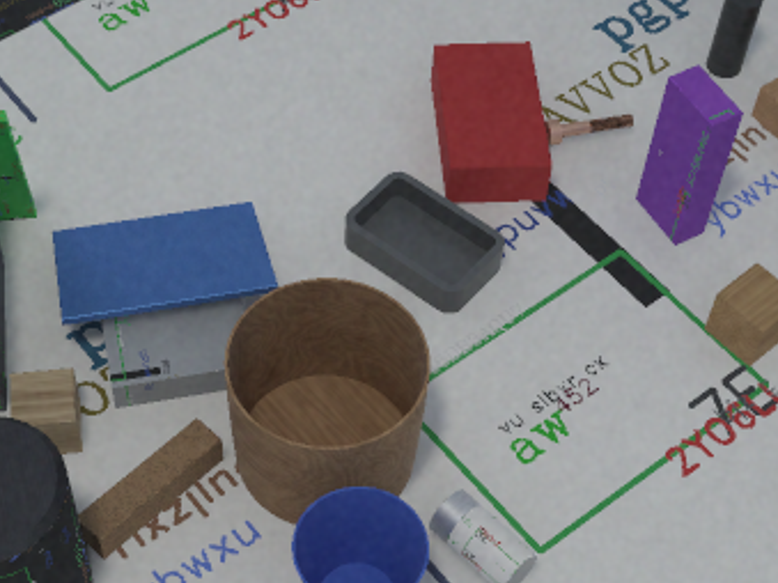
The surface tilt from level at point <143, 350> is 0°.
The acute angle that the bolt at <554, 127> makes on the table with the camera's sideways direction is 13°.
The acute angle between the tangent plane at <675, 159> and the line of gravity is 0°.
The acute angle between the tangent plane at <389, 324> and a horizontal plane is 89°.
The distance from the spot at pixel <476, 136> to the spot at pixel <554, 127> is 0.06 m.
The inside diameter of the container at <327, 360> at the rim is 0.10 m.
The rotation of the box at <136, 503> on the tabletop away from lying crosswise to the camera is 47°.
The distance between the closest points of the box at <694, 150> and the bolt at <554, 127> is 0.04 m.
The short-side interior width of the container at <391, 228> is 0.04 m.
